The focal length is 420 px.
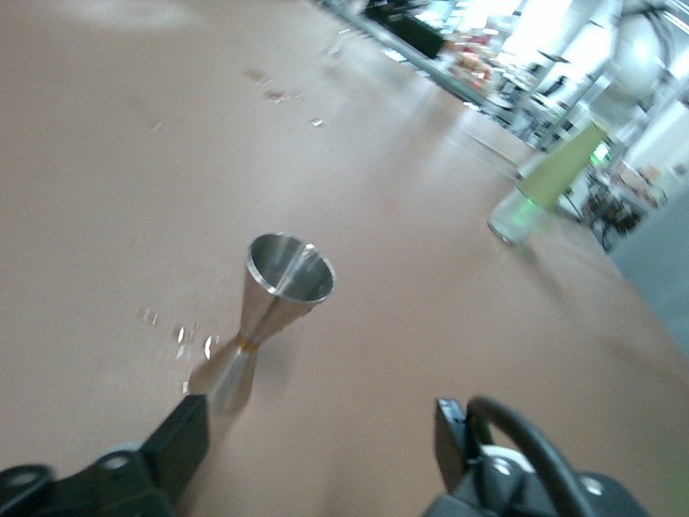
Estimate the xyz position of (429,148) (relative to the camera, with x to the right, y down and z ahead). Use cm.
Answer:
(18.6, -26.3, 95.3)

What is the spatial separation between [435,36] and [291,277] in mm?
2362

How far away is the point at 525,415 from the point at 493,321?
0.133 meters

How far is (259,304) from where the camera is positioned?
0.680 feet

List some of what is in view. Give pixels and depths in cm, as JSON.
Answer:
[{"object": "steel jigger", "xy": [282, 299], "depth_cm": 19.7}, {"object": "tall pale green bottle", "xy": [548, 176], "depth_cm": 69.3}]

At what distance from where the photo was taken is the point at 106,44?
21.14 inches

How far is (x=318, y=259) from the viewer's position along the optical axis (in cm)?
22.7

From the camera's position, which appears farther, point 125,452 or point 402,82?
point 402,82

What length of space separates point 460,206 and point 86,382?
671mm

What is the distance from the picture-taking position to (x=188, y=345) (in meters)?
0.285

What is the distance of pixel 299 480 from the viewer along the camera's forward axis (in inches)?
10.02

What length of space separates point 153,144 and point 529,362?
487mm

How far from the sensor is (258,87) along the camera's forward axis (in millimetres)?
699

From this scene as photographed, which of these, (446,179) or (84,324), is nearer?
(84,324)

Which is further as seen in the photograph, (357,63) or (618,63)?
(357,63)

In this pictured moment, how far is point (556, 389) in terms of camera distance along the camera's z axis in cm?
48.0

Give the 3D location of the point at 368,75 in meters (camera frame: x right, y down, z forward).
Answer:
(0.060, -0.539, 1.198)

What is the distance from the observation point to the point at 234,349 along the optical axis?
30.0cm
